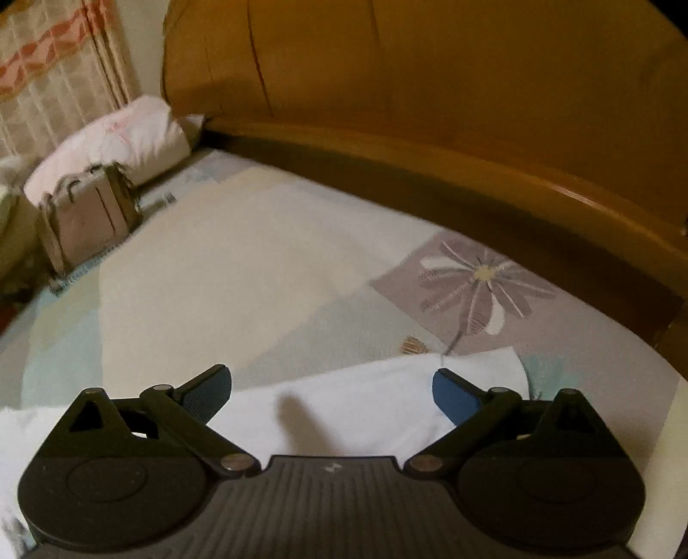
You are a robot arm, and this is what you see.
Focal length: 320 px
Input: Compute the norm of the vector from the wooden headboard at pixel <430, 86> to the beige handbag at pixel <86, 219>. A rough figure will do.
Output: ~0.53 metres.
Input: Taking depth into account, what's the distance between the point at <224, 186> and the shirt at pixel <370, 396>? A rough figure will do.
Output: ~0.41 metres.
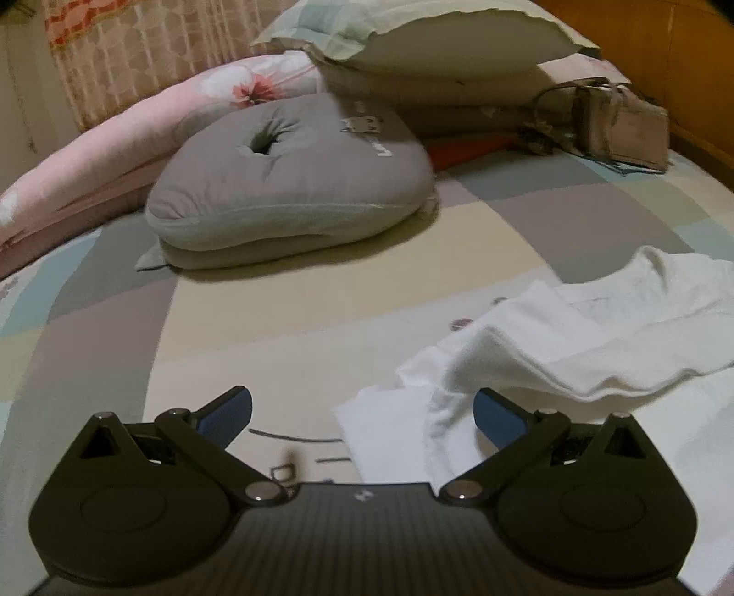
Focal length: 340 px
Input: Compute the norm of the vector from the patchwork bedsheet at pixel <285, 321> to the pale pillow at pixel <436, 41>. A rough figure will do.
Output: ~0.36 metres.
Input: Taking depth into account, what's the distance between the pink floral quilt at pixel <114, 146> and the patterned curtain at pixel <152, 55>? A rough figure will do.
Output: ~1.70 metres.
